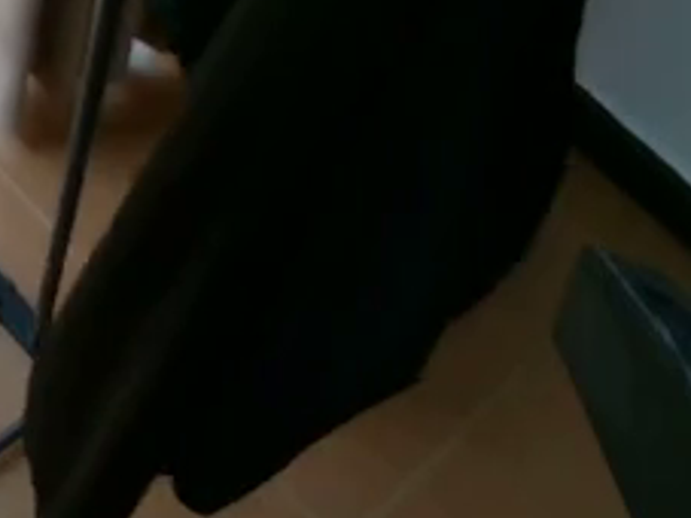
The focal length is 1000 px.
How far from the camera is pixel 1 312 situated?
1.279 metres

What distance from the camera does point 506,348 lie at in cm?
158.3

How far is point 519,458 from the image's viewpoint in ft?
4.862

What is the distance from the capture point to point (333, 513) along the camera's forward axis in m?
1.333

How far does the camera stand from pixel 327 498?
1.340 meters

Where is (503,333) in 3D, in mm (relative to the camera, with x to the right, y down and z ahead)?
(230, 117, 1595)

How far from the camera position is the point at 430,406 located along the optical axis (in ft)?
4.844

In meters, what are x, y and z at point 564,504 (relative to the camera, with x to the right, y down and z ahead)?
(0.298, 0.348, 1.468)

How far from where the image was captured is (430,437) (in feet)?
4.764

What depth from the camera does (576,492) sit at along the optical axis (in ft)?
4.880

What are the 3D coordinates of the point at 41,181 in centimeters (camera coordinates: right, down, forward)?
(-45.3, -11.7, 142.5)

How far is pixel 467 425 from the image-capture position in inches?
58.39
